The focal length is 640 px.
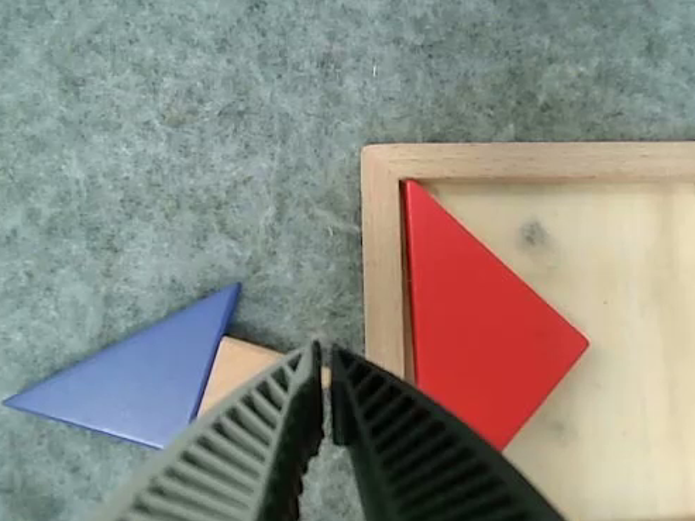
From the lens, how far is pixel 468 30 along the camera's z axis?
0.539 ft

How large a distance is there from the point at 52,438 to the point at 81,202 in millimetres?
58

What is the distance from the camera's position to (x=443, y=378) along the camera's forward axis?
15.4cm

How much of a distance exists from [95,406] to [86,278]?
3.1 cm

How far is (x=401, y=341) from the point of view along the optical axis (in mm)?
156

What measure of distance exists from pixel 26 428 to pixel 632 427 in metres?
0.15

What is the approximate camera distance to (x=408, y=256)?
158mm

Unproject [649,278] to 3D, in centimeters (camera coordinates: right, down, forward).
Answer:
(7.7, 0.4, 16.1)

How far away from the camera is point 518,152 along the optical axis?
0.519ft

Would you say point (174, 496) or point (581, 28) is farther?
point (581, 28)

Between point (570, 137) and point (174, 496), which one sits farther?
point (570, 137)

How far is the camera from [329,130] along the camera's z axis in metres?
0.16

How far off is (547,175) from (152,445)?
11.5 centimetres

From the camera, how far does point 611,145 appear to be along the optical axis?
0.16m

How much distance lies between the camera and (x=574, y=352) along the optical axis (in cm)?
15.4

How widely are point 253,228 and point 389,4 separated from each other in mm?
66

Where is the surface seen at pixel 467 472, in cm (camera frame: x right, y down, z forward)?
(1.7, 3.0, 8.9)

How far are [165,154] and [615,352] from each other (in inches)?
4.87

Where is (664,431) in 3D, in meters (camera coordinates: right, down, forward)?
(0.081, 0.044, 0.161)

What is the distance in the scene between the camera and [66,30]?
16.2cm

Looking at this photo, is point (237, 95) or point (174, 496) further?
point (237, 95)
